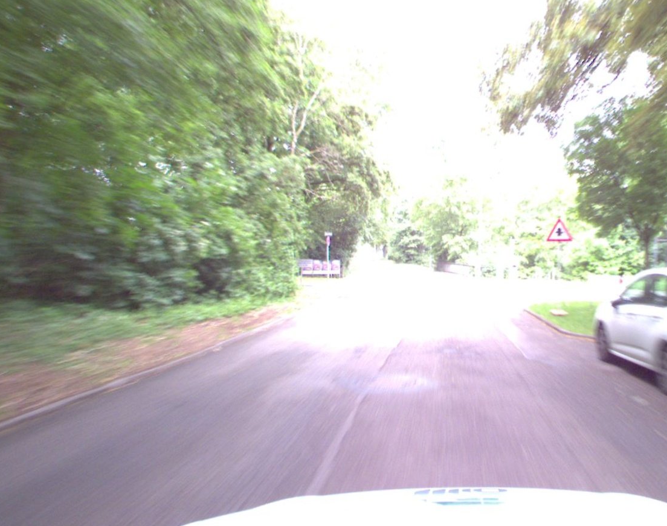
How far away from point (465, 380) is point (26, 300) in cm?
841

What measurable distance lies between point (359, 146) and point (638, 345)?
19462mm

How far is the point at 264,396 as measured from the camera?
707 cm

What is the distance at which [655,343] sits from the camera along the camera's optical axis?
255 inches

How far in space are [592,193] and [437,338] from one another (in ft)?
37.1

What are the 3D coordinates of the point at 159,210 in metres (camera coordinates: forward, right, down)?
(15.17, -3.96, -1.24)

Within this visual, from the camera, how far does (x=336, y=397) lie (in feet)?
22.3

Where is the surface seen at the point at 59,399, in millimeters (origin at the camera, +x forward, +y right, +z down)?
(7441, -2993, 1530)

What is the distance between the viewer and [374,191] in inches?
1078

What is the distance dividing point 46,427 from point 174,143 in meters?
7.44

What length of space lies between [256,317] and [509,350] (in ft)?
27.0

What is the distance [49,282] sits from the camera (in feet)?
43.1

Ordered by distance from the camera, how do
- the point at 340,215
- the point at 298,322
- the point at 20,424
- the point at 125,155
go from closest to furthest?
the point at 20,424, the point at 125,155, the point at 298,322, the point at 340,215

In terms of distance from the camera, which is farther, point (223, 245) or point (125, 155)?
point (223, 245)

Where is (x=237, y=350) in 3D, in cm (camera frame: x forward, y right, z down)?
(1107, -158, 156)

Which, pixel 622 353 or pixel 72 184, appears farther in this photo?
pixel 72 184

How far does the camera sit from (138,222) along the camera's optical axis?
574 inches

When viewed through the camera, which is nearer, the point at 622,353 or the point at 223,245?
the point at 622,353

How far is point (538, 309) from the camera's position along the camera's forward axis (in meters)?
17.5

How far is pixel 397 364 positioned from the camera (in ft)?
29.0

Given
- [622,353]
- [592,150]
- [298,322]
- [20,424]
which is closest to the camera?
[20,424]

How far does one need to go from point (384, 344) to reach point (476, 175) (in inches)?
2302

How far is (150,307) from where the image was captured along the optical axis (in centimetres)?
1386
